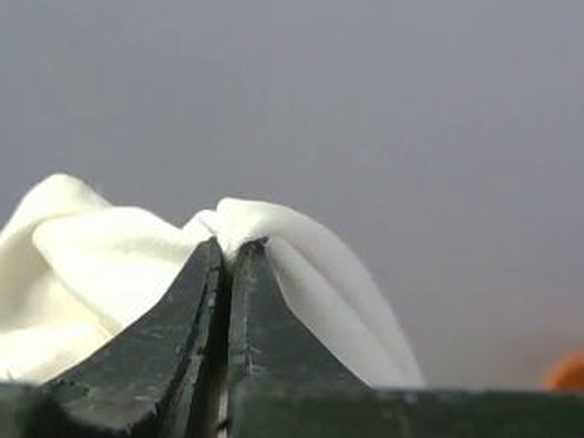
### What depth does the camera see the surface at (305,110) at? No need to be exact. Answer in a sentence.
From the viewpoint of this photo, the surface at (305,110) is 63 cm away.

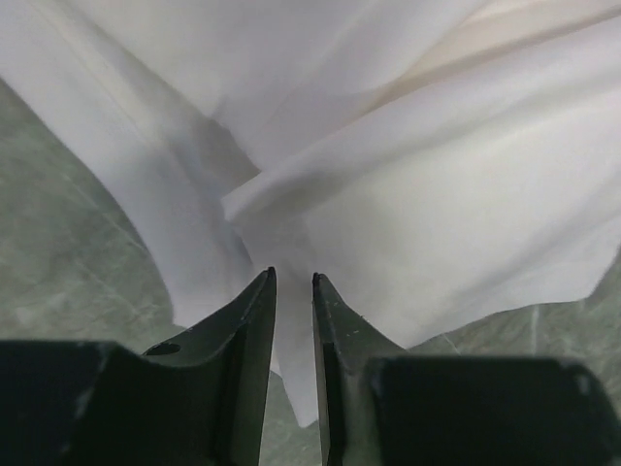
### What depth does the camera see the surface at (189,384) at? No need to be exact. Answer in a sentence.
From the viewpoint of this photo, the surface at (189,384) is 5 cm away.

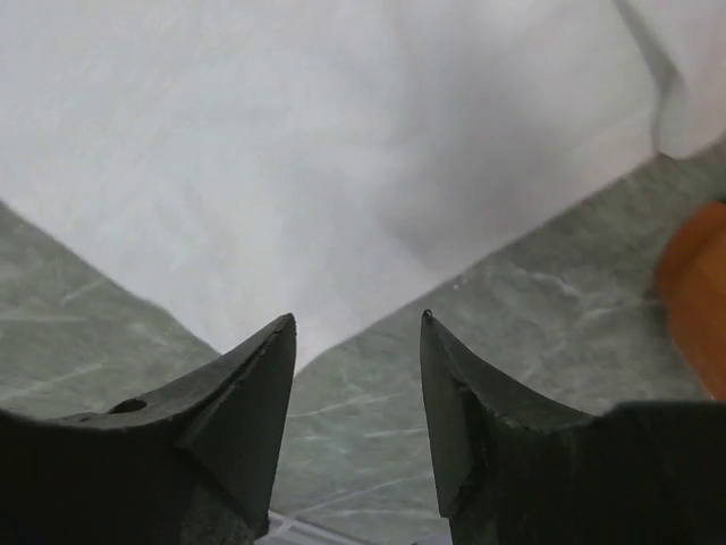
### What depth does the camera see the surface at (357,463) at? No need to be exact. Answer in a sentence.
From the viewpoint of this photo, the surface at (357,463) is 36 cm away.

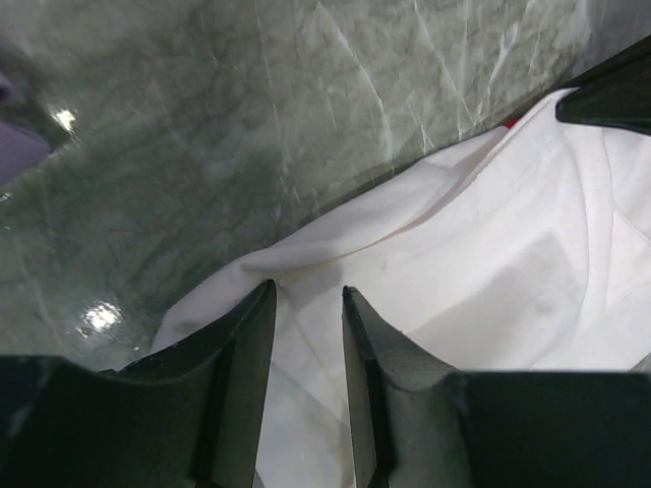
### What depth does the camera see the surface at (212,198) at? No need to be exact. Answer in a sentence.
From the viewpoint of this photo, the surface at (212,198) is 14 cm away.

